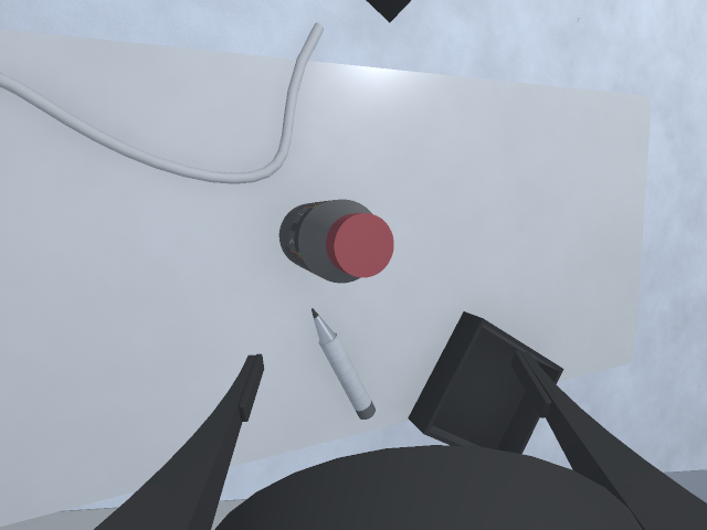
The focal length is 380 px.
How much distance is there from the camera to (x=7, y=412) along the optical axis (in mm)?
215

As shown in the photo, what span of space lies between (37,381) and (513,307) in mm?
345

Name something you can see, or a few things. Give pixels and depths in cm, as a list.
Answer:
- bottle (337, 240): 17.2 cm
- marker (344, 369): 27.2 cm
- tray (479, 390): 33.4 cm

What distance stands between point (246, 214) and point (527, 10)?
27.8 cm

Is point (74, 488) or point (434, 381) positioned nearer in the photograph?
point (74, 488)

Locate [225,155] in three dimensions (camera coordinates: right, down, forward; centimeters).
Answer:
(-8.0, -6.9, 24.0)

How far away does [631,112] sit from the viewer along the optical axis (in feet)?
1.195

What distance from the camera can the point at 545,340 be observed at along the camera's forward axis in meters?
0.359

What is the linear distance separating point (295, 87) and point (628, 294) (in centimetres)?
38.0

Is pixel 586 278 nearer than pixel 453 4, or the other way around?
pixel 453 4

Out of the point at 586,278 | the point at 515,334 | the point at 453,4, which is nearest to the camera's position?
the point at 453,4

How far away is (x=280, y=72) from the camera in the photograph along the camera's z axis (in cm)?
24.6

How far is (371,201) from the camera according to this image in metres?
0.280

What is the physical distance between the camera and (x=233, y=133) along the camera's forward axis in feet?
0.789

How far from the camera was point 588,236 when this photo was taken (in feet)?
1.192

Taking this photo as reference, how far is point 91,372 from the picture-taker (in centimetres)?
22.8

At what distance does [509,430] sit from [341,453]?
159mm

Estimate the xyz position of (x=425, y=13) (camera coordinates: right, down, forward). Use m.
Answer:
(0.052, -0.182, 0.278)
